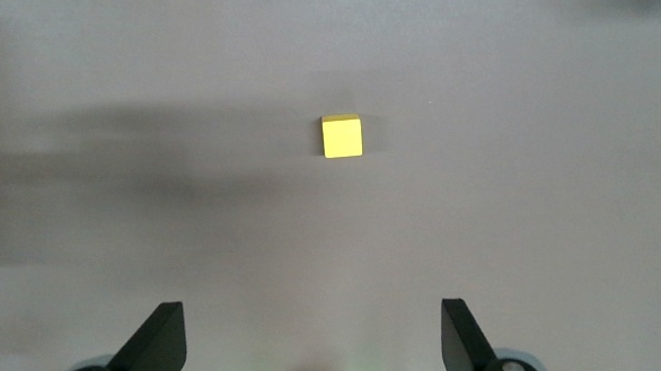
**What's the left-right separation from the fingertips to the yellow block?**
right by 1.3 cm

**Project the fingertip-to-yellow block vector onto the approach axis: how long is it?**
about 41.1 cm

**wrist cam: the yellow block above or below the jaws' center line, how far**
up by 3.7 cm

